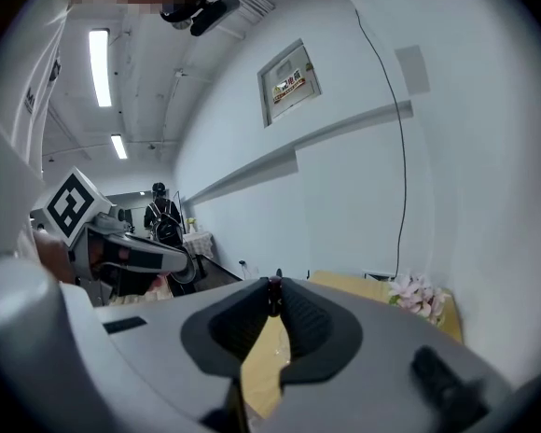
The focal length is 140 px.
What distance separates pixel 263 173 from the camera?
48.06 inches

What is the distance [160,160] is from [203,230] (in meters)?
2.97

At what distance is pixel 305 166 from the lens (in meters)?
0.80

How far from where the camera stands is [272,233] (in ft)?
4.18

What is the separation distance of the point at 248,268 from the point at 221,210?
2.915 ft

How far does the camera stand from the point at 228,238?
6.498 feet

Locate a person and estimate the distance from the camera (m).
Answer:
(162, 216), 1.431 m

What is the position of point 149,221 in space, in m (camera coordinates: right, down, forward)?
(-1.489, 0.078, 1.438)

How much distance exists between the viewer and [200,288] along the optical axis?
6.511 feet

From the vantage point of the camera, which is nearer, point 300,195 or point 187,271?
point 300,195

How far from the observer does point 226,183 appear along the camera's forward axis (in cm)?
174.3

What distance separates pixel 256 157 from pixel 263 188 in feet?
1.01

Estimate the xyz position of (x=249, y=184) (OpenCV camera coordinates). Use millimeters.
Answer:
(-213, -325, 1391)

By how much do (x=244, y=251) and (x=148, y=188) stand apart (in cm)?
397.8

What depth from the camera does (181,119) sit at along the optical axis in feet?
7.57

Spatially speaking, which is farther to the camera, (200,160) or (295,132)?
(200,160)

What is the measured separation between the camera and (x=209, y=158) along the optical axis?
1.69m

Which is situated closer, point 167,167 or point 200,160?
point 200,160
